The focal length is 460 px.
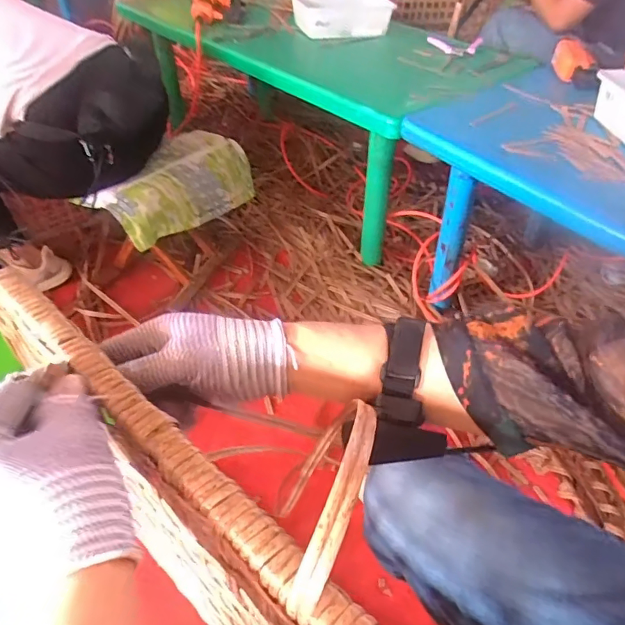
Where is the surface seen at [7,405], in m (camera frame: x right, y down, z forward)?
(-0.153, 0.047, 0.243)

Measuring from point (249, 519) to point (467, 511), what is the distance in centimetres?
23.5

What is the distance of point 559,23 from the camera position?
129.5 cm

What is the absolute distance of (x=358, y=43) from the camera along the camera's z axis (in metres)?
1.18

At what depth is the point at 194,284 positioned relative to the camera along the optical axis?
1.27m

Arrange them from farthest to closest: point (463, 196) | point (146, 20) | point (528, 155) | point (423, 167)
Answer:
point (423, 167) → point (146, 20) → point (463, 196) → point (528, 155)

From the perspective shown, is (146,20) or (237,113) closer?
(146,20)

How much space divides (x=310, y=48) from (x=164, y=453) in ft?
4.14

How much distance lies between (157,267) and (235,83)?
134.6 cm

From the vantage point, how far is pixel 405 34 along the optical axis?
128.8 centimetres

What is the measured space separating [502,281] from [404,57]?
66.2 centimetres

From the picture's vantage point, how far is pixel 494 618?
0.35 m

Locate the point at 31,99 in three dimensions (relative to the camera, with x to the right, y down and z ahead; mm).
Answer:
(-530, -405, 908)

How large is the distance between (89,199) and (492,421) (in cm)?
102.1

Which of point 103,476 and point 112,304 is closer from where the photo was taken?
point 103,476

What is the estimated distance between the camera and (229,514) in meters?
0.22

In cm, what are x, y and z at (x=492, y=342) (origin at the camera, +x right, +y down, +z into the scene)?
(12.6, 2.1, 31.6)

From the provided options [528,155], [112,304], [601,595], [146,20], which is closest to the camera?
[601,595]

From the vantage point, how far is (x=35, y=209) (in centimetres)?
130.7

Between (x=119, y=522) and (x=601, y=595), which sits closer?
(x=119, y=522)

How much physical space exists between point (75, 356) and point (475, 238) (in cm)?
129.4

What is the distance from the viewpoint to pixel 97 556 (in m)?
0.19

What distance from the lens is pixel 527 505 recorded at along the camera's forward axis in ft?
1.30
